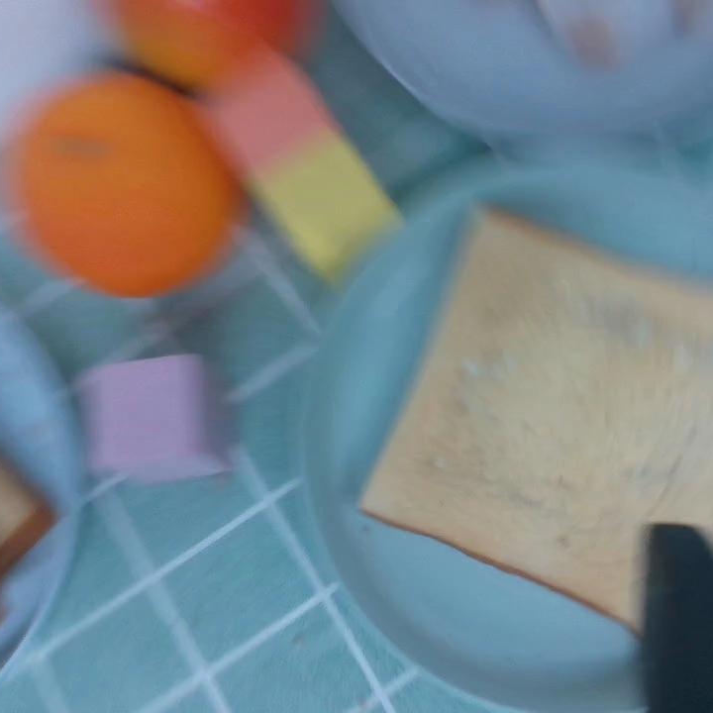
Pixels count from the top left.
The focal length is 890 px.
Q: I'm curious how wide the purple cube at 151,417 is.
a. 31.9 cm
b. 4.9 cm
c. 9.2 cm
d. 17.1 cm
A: b
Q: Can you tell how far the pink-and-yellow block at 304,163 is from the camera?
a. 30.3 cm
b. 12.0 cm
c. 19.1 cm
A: a
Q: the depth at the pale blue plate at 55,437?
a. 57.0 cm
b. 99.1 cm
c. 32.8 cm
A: c
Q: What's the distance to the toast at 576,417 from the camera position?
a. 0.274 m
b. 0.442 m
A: a
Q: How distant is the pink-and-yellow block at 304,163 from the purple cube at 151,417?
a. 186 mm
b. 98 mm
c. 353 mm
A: b
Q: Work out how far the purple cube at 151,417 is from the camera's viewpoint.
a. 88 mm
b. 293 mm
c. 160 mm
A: b
